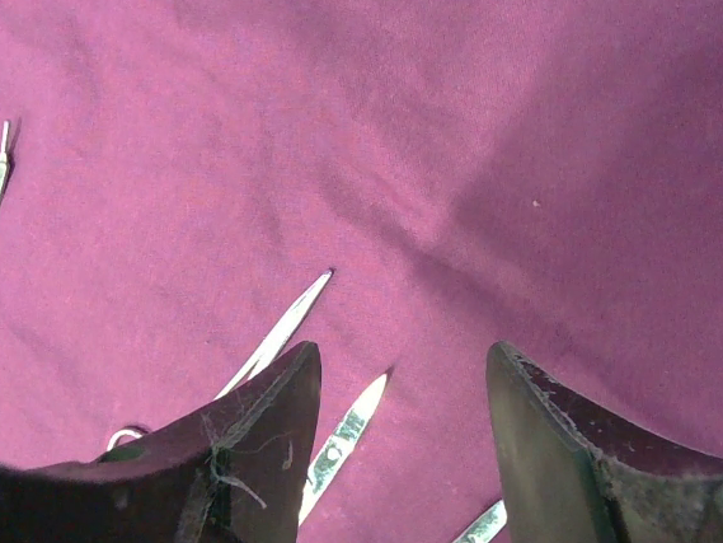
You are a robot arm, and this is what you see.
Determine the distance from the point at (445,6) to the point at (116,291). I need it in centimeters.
19 centimeters
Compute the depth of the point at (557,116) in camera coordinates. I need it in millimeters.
186 millimeters
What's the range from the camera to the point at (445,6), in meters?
0.19 meters
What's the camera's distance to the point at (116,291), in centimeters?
27 centimeters
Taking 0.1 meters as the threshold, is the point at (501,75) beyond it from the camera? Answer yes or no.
yes
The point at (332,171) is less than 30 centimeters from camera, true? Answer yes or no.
yes
